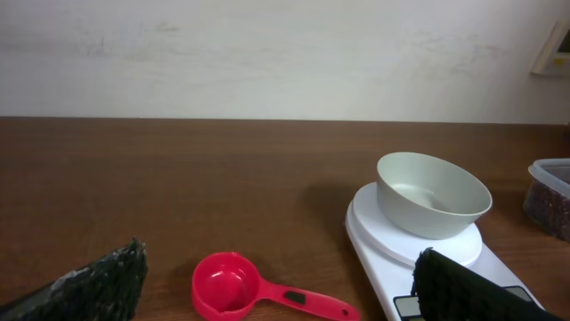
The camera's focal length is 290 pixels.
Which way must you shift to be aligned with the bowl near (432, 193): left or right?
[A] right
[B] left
[A]
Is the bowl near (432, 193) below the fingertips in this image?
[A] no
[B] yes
[A]
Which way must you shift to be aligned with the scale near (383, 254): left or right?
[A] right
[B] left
[A]
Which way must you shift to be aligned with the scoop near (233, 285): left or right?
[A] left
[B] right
[A]
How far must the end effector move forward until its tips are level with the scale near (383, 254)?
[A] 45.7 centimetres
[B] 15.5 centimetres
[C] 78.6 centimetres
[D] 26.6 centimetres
[B]
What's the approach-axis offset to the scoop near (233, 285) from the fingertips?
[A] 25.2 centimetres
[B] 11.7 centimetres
[B]
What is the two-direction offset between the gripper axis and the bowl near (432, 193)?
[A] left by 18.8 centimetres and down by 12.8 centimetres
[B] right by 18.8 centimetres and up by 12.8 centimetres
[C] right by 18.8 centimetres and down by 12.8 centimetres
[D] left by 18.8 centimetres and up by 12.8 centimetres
[C]
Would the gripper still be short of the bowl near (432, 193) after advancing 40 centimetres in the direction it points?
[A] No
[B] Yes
[A]
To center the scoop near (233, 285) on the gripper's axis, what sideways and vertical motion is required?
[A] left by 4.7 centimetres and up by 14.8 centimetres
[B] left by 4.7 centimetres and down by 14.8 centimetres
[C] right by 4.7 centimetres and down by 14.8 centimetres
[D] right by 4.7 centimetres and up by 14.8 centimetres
[B]
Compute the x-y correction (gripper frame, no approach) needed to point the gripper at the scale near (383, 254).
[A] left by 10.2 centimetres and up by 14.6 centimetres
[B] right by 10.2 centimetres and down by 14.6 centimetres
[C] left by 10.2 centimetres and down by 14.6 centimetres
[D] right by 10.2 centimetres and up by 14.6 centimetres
[B]
